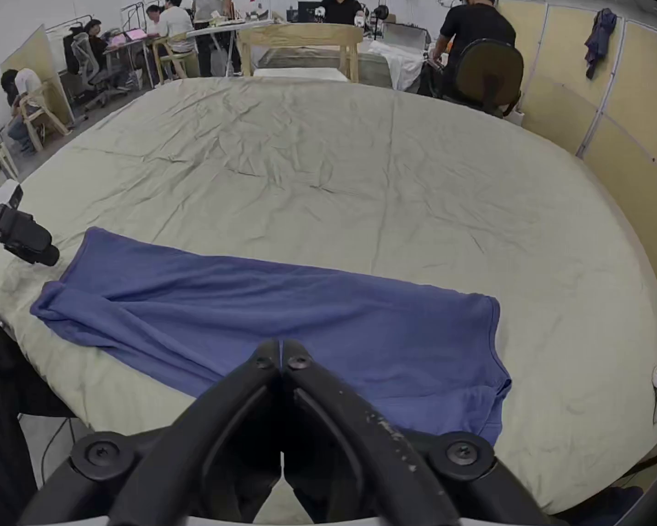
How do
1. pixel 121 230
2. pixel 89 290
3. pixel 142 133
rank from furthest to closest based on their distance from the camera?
1. pixel 142 133
2. pixel 121 230
3. pixel 89 290

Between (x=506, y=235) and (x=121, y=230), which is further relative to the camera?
(x=506, y=235)

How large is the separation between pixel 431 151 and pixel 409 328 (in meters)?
0.445

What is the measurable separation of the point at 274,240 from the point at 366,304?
0.493ft

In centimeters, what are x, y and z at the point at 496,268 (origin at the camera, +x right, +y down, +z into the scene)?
(25.1, 1.5, 34.2)

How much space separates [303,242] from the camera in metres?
0.342

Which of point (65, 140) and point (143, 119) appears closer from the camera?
point (143, 119)

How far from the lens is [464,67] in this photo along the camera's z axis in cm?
97.1

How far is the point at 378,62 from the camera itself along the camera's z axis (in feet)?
4.786

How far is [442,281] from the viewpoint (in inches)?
12.69

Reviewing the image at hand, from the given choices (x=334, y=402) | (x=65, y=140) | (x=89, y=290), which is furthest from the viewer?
(x=65, y=140)

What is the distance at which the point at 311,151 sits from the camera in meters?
0.482

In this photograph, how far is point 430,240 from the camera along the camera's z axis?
364mm

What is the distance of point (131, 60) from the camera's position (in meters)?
2.063

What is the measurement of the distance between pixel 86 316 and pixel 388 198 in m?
0.469

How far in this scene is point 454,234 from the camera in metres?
0.375

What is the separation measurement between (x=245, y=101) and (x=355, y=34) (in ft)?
1.906

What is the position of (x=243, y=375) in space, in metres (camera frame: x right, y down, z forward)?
(-0.028, 0.039, 0.081)

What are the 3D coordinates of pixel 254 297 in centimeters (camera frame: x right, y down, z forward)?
(-8.2, 4.0, 28.4)

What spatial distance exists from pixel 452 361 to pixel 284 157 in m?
0.430

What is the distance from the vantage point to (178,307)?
254 mm

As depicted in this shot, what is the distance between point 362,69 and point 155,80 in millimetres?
2771
